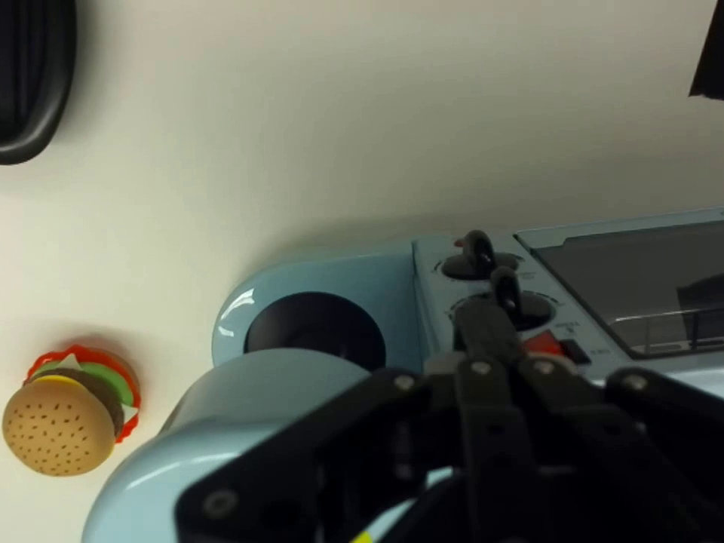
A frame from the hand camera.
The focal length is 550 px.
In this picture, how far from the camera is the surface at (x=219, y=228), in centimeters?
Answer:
About 35.9 centimeters.
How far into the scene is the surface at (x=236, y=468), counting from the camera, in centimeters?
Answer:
About 9.5 centimeters.
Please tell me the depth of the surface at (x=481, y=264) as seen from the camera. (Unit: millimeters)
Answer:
About 248 millimeters.
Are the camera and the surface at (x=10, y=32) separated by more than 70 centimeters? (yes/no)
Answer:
No.
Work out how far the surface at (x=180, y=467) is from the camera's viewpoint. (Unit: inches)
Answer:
About 6.8 inches.
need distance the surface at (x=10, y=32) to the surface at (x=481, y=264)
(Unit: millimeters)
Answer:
About 295 millimeters.
